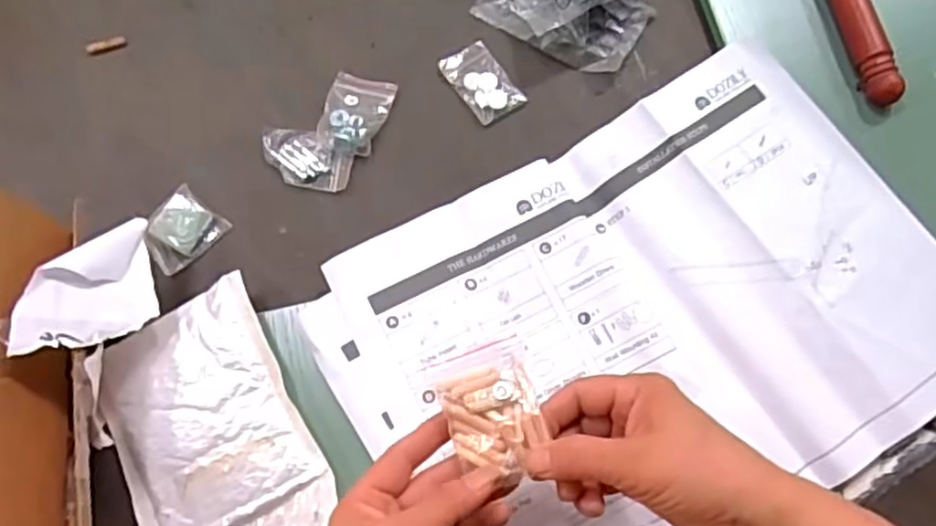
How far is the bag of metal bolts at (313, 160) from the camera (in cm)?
52.6
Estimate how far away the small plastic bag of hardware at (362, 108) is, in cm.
53.7
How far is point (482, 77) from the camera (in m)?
0.54
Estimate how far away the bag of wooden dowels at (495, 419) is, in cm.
38.5
